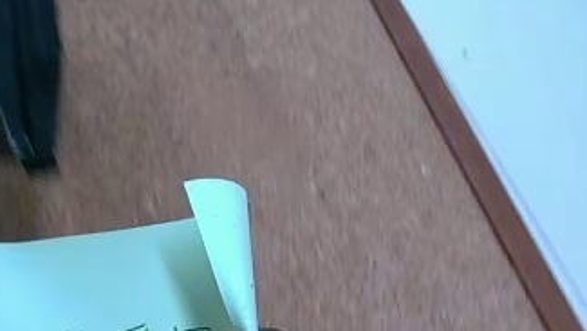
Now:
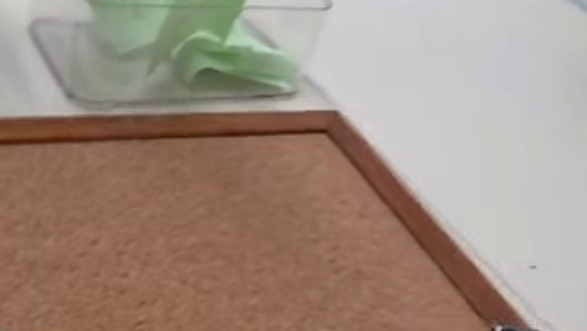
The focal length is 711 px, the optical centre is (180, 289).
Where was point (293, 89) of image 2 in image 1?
out of view
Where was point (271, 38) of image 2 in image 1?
out of view
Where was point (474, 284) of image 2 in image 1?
[407, 40]
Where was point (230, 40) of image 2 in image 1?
out of view
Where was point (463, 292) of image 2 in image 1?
[395, 43]
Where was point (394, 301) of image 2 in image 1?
[328, 29]
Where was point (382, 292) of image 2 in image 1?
[318, 18]
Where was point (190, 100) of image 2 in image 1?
out of view
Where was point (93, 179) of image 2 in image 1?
out of view
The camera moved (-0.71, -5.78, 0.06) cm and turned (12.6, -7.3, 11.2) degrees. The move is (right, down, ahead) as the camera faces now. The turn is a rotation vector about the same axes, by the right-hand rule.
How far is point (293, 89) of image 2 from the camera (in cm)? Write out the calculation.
In image 1: out of view, so can't triangulate
Estimated depth: about 41.5 cm
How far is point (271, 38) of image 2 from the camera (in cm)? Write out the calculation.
In image 1: out of view, so can't triangulate
Estimated depth: about 38.7 cm
